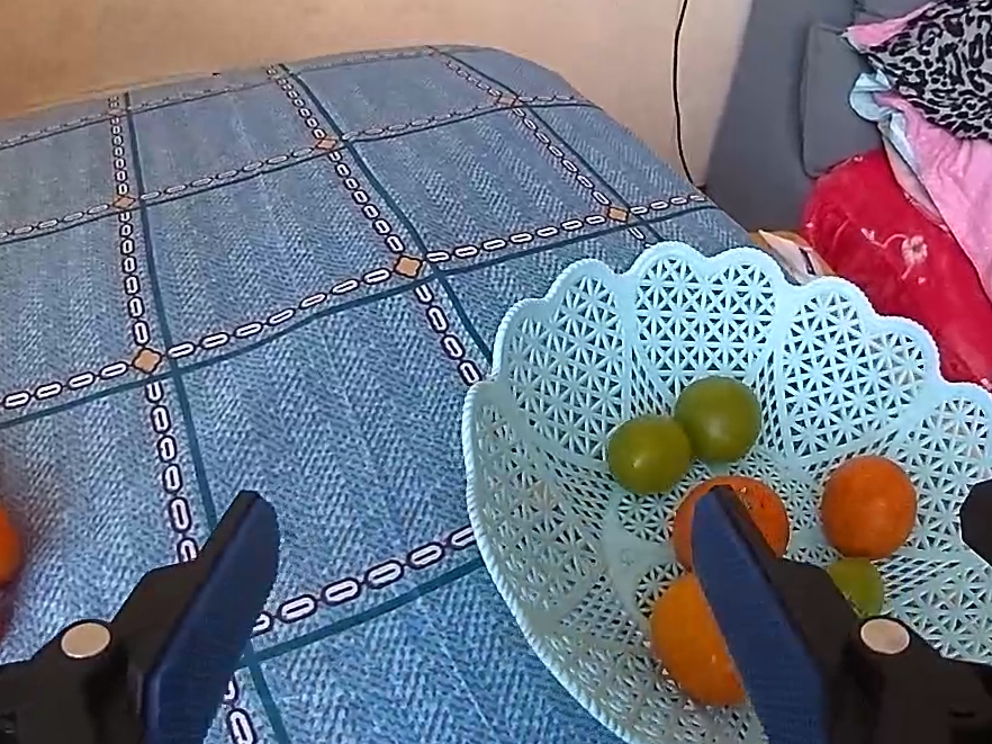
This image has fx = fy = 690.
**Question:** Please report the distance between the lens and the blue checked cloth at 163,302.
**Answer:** 12in

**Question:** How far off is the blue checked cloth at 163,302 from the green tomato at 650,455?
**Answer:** 9in

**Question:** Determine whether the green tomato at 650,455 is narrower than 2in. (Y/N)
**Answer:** Y

